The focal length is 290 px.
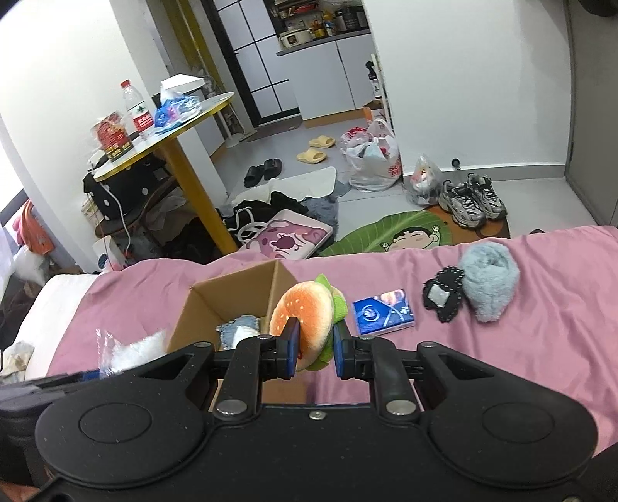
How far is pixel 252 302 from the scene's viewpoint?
0.40m

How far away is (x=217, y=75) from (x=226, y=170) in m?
1.24

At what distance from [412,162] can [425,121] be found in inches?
8.44

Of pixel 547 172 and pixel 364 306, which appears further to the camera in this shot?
pixel 547 172

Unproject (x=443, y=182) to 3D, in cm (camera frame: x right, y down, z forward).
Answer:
(54.0, -31.5, 112.4)

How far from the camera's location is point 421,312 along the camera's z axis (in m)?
0.35

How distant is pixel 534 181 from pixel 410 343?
132.0cm

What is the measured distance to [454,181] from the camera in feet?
3.64

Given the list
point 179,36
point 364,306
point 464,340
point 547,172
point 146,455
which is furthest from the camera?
point 179,36

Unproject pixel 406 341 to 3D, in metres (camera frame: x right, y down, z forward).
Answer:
(0.108, 0.105, 0.330)

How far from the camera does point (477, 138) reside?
107.8cm

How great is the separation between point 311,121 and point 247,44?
1136 mm

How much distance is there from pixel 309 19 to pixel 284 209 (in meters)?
1.98

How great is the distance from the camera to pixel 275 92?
2627 millimetres

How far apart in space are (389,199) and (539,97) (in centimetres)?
90.2

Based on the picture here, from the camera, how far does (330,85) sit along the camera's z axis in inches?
81.60

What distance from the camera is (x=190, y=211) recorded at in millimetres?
1500

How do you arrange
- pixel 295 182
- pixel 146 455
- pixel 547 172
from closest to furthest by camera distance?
1. pixel 146 455
2. pixel 547 172
3. pixel 295 182

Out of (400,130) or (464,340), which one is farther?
(400,130)

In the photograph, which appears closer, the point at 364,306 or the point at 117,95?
the point at 364,306

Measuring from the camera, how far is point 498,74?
0.84 metres

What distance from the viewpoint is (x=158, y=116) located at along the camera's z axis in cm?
66.1

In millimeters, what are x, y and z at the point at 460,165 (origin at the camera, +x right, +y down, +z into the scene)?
(675, -425, 1190)
